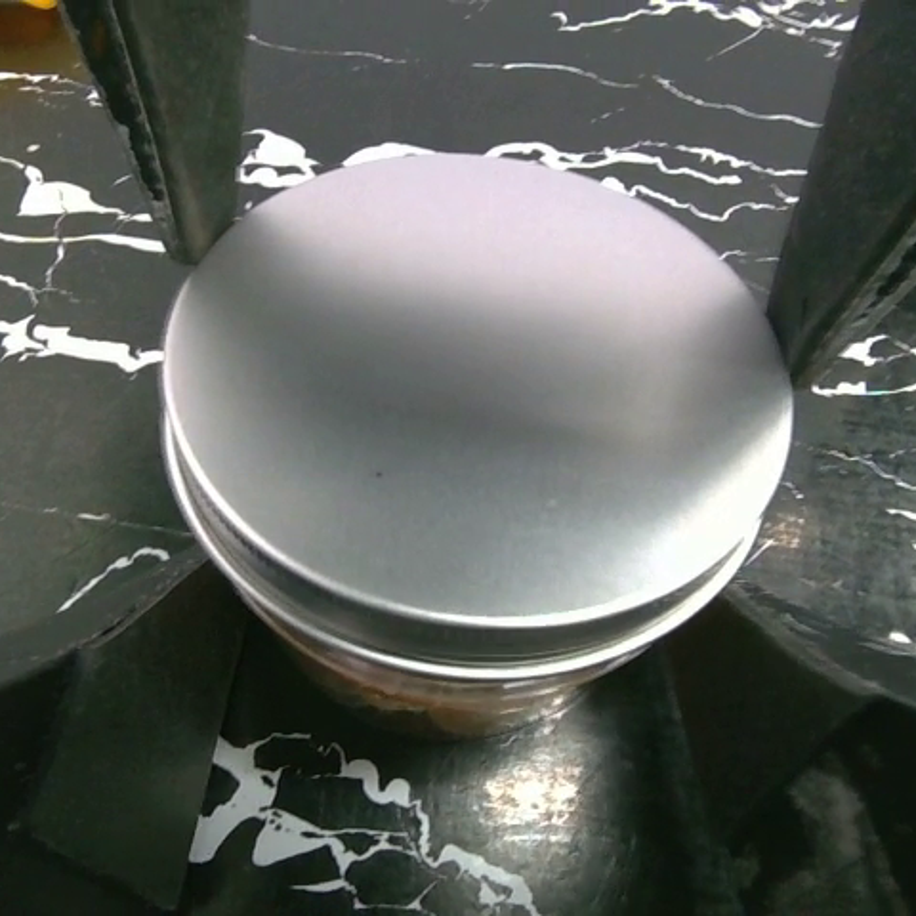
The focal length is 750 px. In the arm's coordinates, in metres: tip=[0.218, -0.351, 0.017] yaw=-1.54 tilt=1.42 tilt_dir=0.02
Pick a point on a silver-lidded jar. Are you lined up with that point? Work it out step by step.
Silver-lidded jar: pixel (481, 401)
Going straight down, the gripper lands at: (455, 561)
Gap right in the image ≈ 0.001 m
Gap up in the image ≈ -0.007 m (measured in the arm's xy plane; from this camera angle, the point appears above the landing spot)
Image right, in the arm's axes = (cos(yaw), sin(yaw)) = (cos(-1.54), sin(-1.54)) = (0.031, -1.000)
Image up, in the arm's axes = (-sin(yaw), cos(yaw)) = (1.000, 0.031)
Move = gap right · image right + gap up · image up = 0.001 · (0.031, -1.000) + (-0.007) · (1.000, 0.031) = (-0.007, -0.001) m
Goal = tip + move = (0.218, -0.351) + (-0.007, -0.001) = (0.211, -0.352) m
Distance to move = √((-0.007)² + (-0.001)²) = 0.007 m
Lined up (within 0.02 m)? 0.007 < 0.02, so yes
